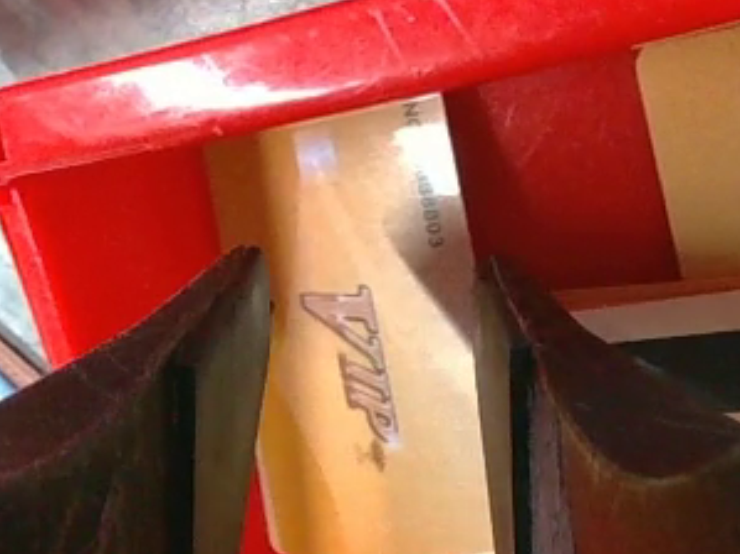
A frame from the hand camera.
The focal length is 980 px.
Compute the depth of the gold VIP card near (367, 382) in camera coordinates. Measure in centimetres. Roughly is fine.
18 cm.

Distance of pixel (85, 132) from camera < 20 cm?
Yes.

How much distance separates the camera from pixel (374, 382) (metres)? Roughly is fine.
0.18 m.

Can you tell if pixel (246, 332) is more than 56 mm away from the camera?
Yes.

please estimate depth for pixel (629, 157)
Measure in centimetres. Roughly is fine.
15 cm.

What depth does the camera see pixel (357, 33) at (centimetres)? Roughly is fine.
8 cm.

